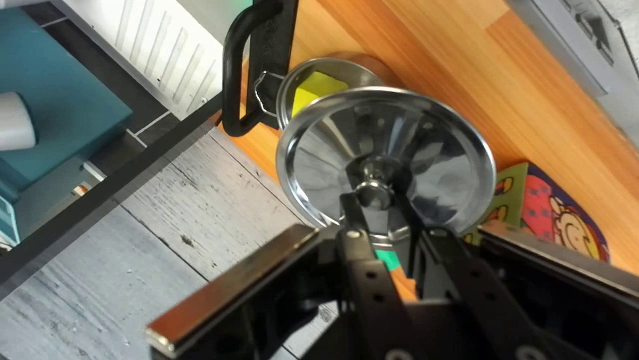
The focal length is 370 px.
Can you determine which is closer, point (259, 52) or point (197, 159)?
point (259, 52)

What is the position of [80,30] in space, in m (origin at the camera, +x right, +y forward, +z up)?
(-0.240, 0.367, 0.150)

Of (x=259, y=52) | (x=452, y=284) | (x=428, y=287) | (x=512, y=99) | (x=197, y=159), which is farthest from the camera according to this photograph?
(x=197, y=159)

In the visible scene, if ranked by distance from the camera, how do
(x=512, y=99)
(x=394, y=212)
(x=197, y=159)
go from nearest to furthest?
1. (x=394, y=212)
2. (x=512, y=99)
3. (x=197, y=159)

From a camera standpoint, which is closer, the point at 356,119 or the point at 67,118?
the point at 356,119

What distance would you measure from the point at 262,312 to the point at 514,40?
7.70 inches

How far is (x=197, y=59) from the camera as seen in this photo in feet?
1.062

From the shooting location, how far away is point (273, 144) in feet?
1.121

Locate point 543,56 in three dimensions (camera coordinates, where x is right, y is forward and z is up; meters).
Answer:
(0.122, 0.200, 0.068)

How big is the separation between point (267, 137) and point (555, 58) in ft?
0.744

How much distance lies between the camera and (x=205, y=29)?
0.299 m

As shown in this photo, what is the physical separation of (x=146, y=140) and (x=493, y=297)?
34.3 centimetres

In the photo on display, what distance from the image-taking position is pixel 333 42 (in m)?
0.250

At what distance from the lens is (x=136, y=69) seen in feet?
1.215

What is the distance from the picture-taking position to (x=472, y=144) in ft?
0.520

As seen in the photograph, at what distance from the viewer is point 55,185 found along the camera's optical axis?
29.4cm

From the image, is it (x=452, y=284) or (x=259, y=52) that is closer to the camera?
(x=452, y=284)

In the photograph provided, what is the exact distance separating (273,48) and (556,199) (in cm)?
21.6

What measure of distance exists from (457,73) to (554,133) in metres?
0.068

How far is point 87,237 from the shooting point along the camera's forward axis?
26.0 cm

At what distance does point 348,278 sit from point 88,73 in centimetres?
31.7

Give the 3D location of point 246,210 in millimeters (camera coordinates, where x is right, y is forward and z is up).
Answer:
(-69, 344, -28)

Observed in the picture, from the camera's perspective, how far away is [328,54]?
257 mm
